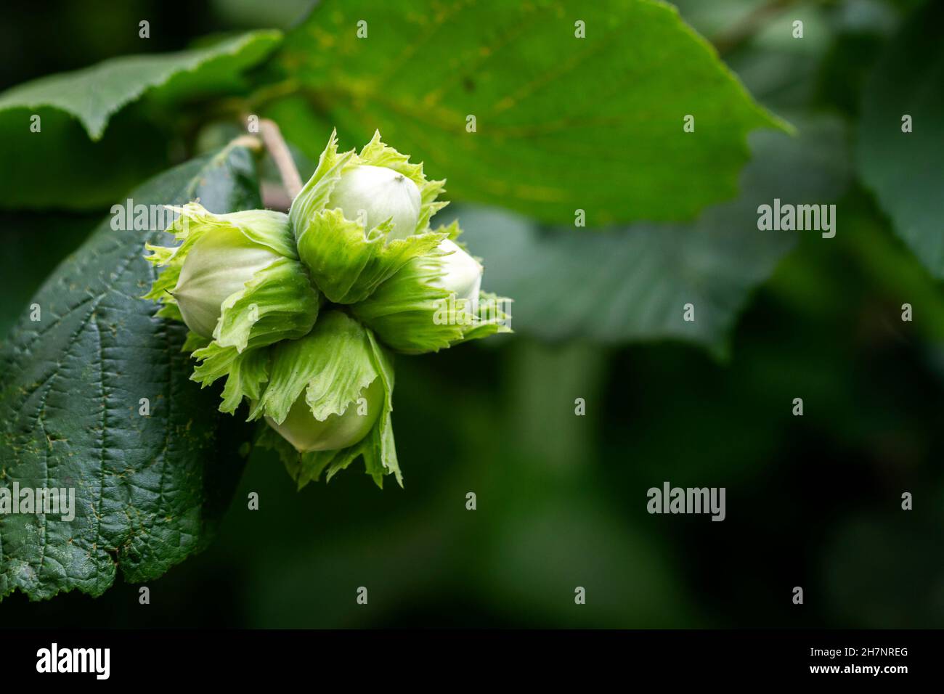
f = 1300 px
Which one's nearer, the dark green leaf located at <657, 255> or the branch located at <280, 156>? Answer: branch
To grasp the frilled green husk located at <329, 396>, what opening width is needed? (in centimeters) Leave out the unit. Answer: 2.3
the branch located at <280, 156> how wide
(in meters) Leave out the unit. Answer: 0.003
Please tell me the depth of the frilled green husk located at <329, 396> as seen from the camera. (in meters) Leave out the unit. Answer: 0.185
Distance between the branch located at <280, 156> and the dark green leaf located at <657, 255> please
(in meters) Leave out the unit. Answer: 0.122
